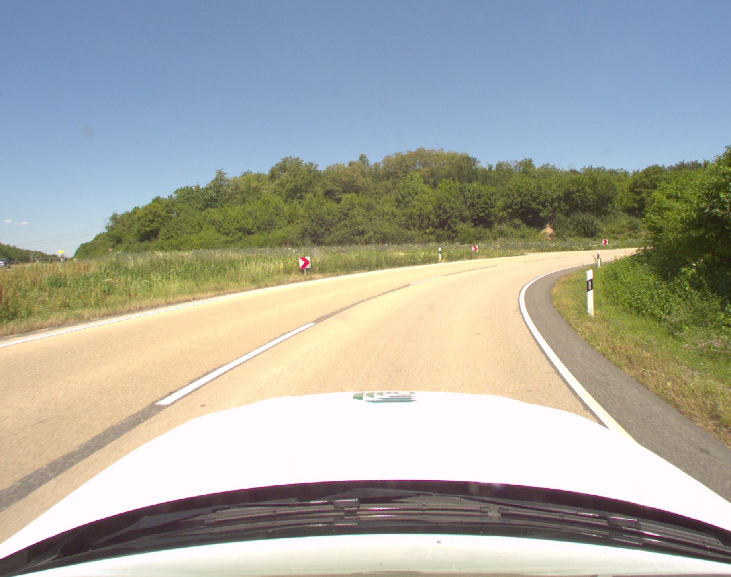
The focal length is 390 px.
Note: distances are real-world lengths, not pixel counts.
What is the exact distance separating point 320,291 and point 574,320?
24.3 feet

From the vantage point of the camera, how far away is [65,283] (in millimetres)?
11930

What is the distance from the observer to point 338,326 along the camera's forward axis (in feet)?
23.6

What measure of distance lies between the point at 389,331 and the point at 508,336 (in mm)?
2011

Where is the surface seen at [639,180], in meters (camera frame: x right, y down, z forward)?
(46.19, -17.87, 61.87)

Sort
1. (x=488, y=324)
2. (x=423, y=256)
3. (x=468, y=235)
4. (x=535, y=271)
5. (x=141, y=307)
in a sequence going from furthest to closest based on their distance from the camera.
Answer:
(x=468, y=235), (x=423, y=256), (x=535, y=271), (x=141, y=307), (x=488, y=324)

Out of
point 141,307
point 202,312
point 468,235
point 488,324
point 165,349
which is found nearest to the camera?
point 165,349

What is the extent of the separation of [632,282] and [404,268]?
12.6 meters

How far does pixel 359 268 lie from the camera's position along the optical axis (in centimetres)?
2092

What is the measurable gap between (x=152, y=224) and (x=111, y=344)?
83137 millimetres

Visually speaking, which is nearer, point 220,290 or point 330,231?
point 220,290

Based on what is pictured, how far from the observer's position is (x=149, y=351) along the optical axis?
18.3ft

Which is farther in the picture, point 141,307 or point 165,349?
point 141,307

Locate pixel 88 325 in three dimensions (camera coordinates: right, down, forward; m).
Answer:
(-4.94, 0.62, 7.20)

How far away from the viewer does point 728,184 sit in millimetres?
7922

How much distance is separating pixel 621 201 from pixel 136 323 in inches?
3497

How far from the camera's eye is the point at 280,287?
1336 cm

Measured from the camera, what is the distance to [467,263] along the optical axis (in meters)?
26.6

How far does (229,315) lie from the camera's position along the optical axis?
8184 millimetres

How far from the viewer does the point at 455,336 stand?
6.45 metres

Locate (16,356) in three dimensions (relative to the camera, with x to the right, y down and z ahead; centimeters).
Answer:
(-453, 85, 532)

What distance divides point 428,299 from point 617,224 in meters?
65.2
